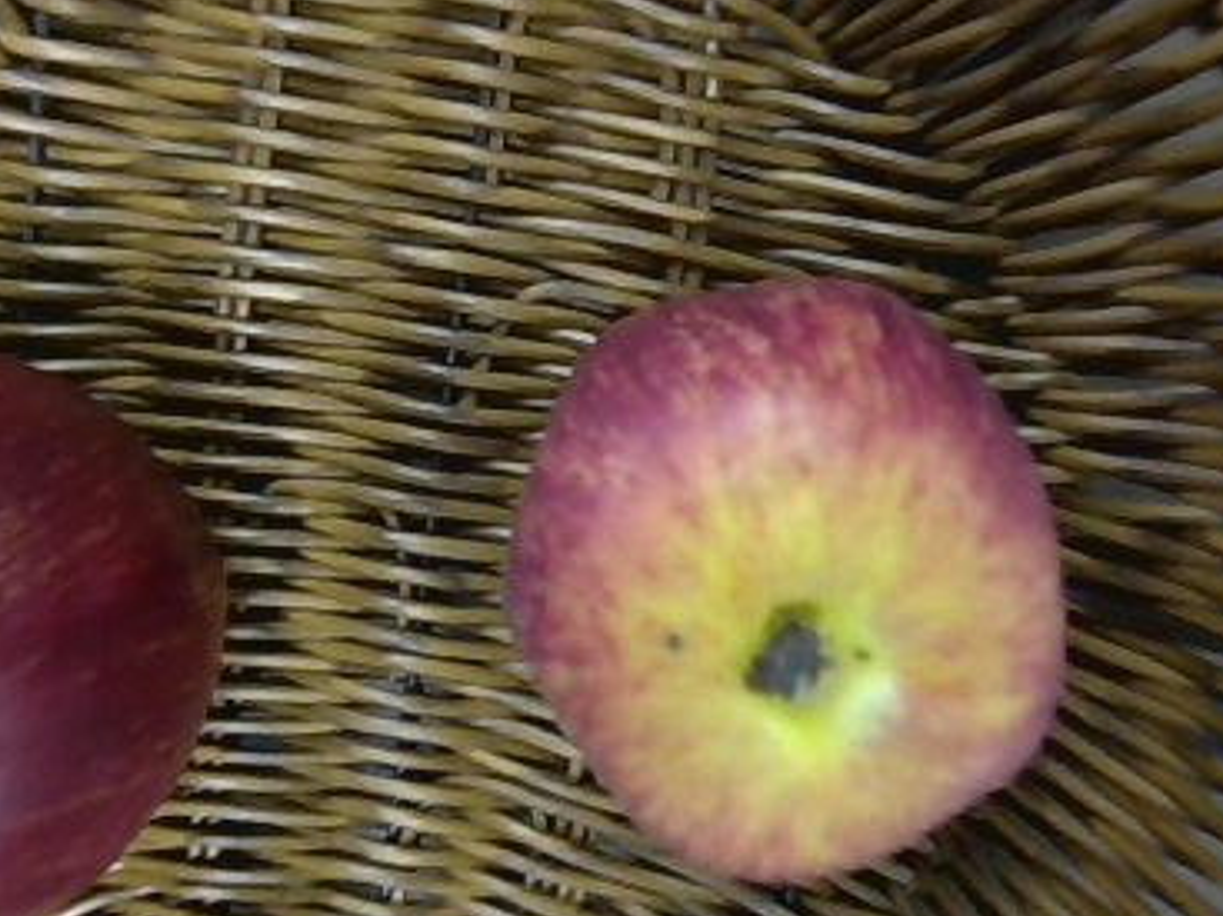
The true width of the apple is 2.5 inches.
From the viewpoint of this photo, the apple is 7.0 inches away.
